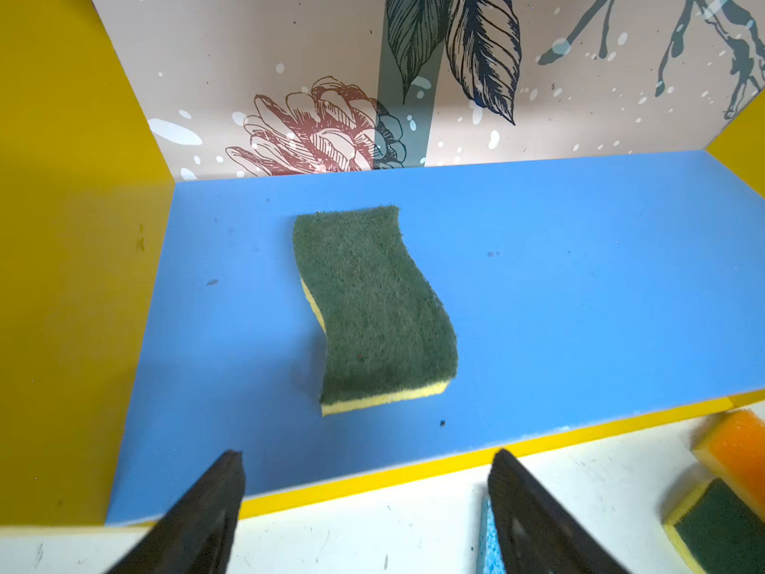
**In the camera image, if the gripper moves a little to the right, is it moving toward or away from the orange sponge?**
toward

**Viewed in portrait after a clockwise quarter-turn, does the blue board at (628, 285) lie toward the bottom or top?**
bottom

